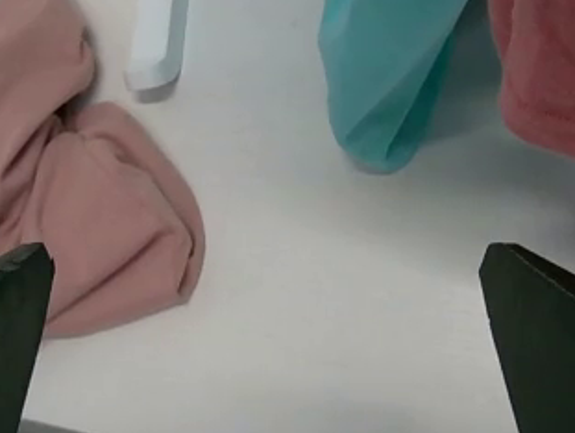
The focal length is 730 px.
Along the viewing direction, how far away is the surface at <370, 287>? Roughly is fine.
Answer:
About 16 inches.
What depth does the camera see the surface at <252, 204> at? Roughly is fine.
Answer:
About 17 inches.
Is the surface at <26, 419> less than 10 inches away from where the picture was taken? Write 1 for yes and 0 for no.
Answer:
0
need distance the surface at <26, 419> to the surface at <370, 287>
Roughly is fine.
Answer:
About 9 inches.
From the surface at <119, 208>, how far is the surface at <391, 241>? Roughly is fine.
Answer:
About 6 inches.
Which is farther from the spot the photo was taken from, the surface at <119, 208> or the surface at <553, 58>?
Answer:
The surface at <119, 208>.
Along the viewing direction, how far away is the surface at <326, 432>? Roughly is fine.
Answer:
About 16 inches.
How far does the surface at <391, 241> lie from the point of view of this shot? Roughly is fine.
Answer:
About 16 inches.
